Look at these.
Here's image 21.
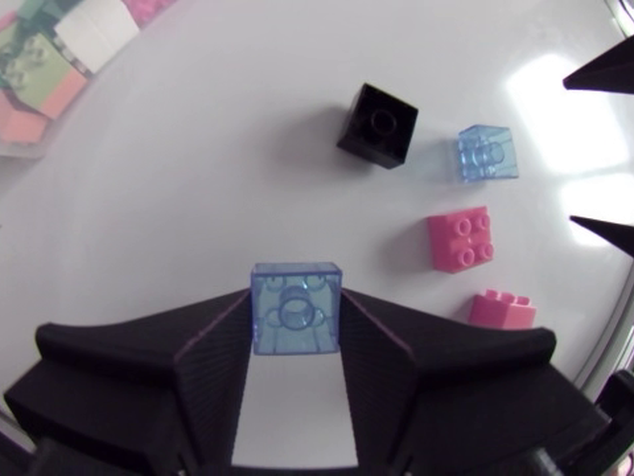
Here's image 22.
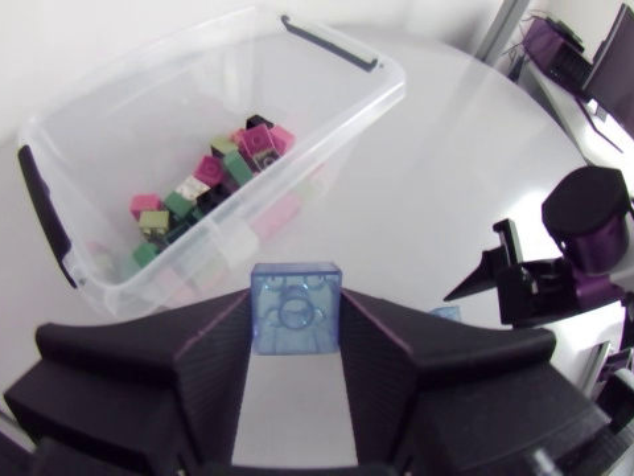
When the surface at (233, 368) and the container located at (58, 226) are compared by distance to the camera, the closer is the surface at (233, 368).
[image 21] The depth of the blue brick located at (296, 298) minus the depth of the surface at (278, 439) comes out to -54 mm.
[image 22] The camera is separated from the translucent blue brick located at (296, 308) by 99 mm.
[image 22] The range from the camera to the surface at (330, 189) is 369 mm.
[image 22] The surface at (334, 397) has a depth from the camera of 266 mm.
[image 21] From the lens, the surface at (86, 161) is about 126 mm away.
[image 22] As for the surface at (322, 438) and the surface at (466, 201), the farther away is the surface at (466, 201).
